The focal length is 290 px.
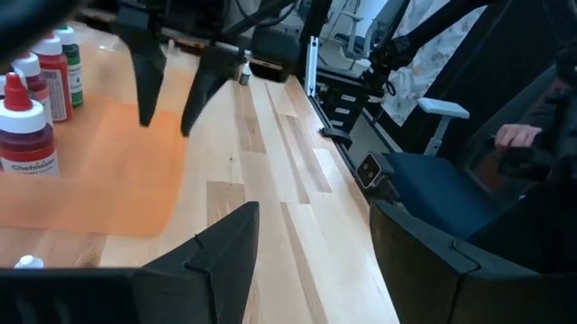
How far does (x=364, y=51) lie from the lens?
333.8 cm

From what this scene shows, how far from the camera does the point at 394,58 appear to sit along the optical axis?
2.558 feet

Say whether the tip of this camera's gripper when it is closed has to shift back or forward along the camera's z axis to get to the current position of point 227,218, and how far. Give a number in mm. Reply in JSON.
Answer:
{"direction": "back", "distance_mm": 20}

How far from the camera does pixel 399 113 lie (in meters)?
2.733

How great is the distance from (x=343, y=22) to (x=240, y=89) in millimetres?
3306

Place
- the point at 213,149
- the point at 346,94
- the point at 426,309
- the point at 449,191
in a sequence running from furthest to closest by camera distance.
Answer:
the point at 449,191
the point at 346,94
the point at 213,149
the point at 426,309

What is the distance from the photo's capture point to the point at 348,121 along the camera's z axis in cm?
89.7

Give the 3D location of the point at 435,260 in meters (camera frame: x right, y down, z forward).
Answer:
(0.032, 0.021, 0.065)

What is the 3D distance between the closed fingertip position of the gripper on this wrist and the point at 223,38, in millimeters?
192

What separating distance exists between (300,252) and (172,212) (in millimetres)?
142

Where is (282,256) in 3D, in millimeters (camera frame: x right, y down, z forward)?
(-8, 96, 307)

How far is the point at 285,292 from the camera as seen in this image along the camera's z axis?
0.276m

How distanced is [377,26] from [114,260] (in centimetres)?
354.1

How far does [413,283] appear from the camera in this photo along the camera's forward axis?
0.075 m

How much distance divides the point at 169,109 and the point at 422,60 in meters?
2.629

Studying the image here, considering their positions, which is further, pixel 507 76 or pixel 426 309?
pixel 507 76

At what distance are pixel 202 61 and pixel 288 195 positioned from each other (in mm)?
209

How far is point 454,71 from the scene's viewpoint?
6.865 feet

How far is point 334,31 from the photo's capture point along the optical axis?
352.5 centimetres

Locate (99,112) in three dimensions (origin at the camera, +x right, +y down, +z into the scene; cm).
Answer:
(-25.6, -7.0, 38.8)

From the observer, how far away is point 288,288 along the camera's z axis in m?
0.280

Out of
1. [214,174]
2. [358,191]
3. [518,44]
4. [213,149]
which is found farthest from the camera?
[518,44]

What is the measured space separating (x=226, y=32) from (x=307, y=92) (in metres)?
0.475

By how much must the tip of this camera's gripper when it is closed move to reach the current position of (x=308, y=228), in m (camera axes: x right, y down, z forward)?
(0.012, 0.057, 0.243)

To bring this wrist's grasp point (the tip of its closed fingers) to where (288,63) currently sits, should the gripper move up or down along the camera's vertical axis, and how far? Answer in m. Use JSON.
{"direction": "up", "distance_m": 0.101}

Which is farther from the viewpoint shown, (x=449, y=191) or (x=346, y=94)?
(x=449, y=191)

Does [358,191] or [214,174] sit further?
[358,191]
